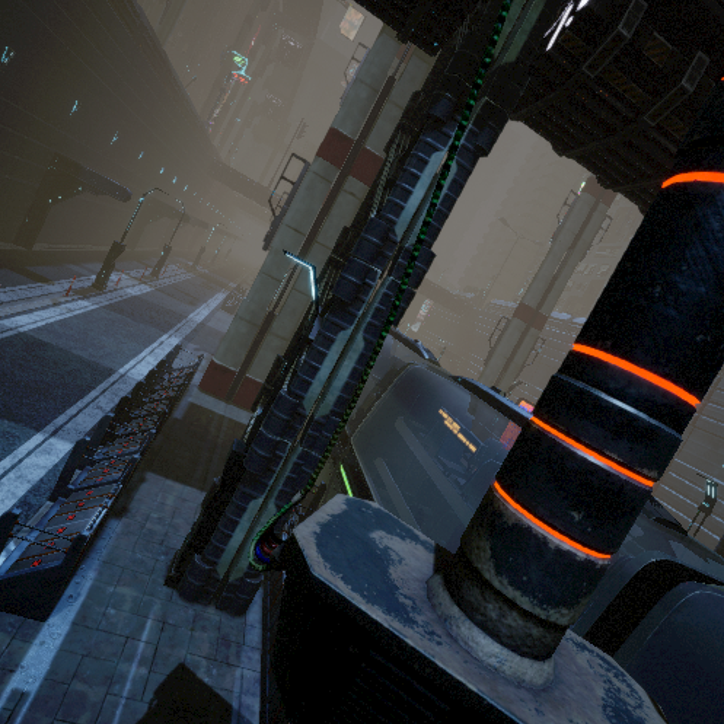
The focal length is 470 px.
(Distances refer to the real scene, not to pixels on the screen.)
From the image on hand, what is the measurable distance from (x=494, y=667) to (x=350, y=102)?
56.4 feet

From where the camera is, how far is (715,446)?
1108 inches

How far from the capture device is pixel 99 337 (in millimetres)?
16775

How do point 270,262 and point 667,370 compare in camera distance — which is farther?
point 270,262

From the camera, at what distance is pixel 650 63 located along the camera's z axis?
6735 mm

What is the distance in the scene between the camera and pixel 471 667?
0.89m

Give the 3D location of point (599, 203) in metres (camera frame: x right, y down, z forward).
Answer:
(15.23, -10.20, 28.98)

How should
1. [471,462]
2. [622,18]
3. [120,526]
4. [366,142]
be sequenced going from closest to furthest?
[622,18], [120,526], [471,462], [366,142]

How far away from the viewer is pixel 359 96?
1532 centimetres

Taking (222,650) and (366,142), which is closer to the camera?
(222,650)

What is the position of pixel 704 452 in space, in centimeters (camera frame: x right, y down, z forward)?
(2121, 553, 2862)

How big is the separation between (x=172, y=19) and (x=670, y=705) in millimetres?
49245

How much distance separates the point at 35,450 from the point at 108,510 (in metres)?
2.60

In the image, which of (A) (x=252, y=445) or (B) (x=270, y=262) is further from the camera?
(B) (x=270, y=262)

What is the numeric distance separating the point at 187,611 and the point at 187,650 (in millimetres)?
717

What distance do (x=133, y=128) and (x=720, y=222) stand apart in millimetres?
35710

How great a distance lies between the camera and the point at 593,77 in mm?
7071

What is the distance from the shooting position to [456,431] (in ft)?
27.1

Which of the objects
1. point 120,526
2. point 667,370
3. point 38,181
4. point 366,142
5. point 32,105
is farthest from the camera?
point 38,181

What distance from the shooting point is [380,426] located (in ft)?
40.2

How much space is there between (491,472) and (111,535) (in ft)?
21.4

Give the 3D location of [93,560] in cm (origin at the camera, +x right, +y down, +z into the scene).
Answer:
(-417, 307, 755)

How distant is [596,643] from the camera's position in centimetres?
463
